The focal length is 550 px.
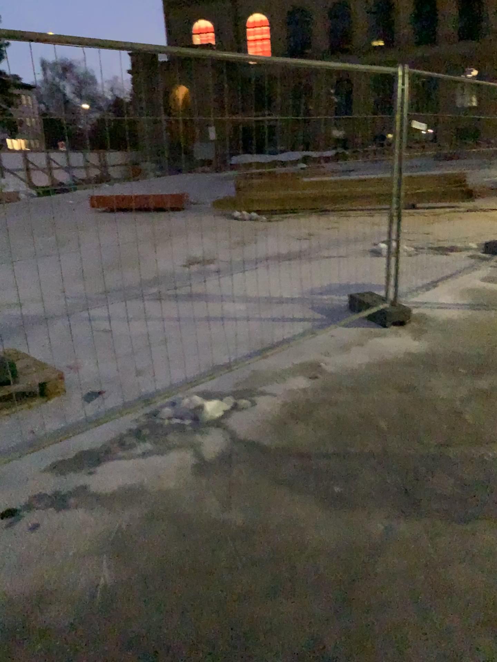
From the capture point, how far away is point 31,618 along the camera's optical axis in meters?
1.84

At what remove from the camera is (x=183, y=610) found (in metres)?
1.84

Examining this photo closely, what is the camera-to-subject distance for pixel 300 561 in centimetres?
203

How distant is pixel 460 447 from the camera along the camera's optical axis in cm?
273

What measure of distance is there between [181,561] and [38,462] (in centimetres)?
109

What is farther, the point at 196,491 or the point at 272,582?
the point at 196,491

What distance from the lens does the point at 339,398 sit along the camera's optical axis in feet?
10.9

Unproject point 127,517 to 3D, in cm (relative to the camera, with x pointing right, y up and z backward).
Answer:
(-51, -82, -232)

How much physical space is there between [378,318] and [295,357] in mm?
925

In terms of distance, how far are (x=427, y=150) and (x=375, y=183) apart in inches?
32.6

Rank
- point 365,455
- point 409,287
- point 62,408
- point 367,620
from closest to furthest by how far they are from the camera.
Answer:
point 367,620 → point 365,455 → point 62,408 → point 409,287

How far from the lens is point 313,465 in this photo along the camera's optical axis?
2.65 metres

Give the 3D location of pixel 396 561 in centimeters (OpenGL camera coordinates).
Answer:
(54, -87, -201)

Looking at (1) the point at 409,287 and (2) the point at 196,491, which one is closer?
(2) the point at 196,491

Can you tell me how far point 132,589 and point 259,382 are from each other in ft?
5.99

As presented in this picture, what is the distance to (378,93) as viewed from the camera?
3.88 m

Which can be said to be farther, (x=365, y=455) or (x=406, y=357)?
(x=406, y=357)

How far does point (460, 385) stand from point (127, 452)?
2.06 metres

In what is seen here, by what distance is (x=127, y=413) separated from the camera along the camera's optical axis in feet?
10.5

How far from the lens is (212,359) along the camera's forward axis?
13.1ft

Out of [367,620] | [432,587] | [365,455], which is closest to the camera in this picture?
[367,620]

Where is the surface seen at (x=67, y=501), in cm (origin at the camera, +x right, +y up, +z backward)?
(-80, -79, -245)

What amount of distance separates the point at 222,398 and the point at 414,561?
1.64 metres
